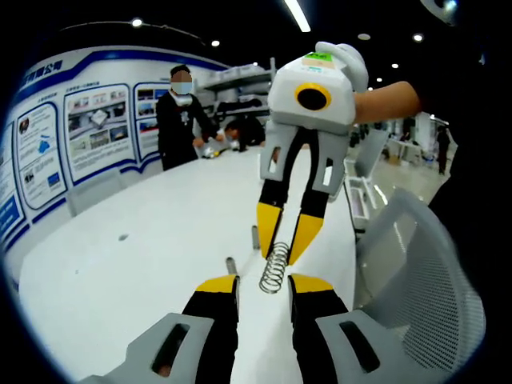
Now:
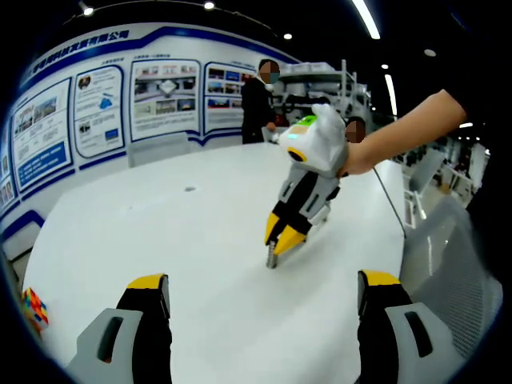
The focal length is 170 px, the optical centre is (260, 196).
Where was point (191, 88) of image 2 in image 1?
[122, 114]
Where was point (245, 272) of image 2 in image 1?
hidden
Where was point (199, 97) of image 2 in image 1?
[131, 122]
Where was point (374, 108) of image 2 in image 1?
hidden
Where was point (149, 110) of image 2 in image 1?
[84, 146]
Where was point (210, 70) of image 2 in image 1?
[139, 91]
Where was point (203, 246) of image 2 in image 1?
[140, 306]
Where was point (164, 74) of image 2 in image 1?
[94, 104]
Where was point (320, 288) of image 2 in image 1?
[261, 335]
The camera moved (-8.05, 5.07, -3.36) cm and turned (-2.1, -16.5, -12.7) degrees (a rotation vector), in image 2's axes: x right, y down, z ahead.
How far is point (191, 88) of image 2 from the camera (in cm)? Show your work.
Match in image 1: (122, 114)
Lens distortion: too large to triangulate
Estimated depth ≈ 176.7 cm
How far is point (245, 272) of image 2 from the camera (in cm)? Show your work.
Match in image 1: hidden, so can't triangulate
Estimated depth ≈ 25.1 cm
